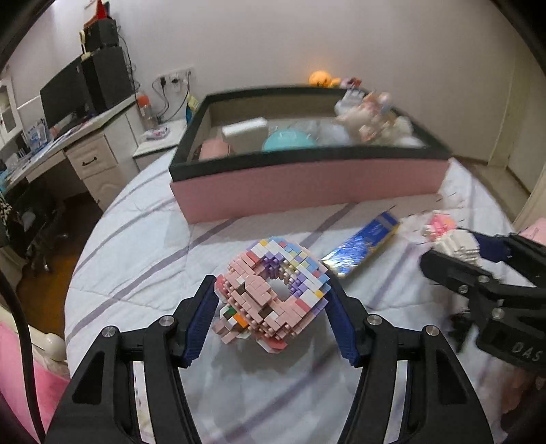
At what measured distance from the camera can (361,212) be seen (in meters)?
0.17

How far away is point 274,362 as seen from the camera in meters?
0.10

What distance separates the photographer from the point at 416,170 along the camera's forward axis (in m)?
0.15

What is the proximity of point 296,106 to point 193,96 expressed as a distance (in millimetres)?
1066

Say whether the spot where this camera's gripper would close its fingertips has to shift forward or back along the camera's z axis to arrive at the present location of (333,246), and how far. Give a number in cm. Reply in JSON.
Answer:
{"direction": "forward", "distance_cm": 2.1}

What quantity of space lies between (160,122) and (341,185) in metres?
1.36

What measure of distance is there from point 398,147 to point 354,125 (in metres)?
0.04

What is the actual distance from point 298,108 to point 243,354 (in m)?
0.34

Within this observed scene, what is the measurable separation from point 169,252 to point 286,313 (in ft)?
0.37

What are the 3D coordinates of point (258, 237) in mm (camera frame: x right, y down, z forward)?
(-8, 9, 162)

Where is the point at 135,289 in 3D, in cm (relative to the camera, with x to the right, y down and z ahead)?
(-10.2, 4.9, 13.3)

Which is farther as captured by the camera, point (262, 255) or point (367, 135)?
point (367, 135)

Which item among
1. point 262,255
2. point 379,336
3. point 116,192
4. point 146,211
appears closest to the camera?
point 379,336

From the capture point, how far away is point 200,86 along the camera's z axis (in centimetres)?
100.1

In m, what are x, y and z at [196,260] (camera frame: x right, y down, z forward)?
(-0.054, 0.026, 0.150)

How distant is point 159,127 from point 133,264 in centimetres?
123.0

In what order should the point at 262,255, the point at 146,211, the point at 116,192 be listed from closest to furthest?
the point at 262,255 < the point at 146,211 < the point at 116,192

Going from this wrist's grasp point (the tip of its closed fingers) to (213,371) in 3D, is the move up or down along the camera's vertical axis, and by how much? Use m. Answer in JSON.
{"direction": "down", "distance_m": 0.050}

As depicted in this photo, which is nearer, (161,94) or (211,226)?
(211,226)

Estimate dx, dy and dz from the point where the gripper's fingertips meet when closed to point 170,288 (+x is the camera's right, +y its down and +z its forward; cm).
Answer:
(-7.0, 1.1, 0.4)

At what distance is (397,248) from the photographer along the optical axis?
0.475 ft

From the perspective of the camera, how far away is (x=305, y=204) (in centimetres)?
17.2

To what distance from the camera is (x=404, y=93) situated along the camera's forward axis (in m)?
1.06

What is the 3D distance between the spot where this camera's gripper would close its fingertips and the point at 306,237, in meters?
0.05

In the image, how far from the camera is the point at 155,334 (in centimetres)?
6.1

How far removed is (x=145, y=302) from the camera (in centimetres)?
12.7

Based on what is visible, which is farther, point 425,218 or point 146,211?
point 146,211
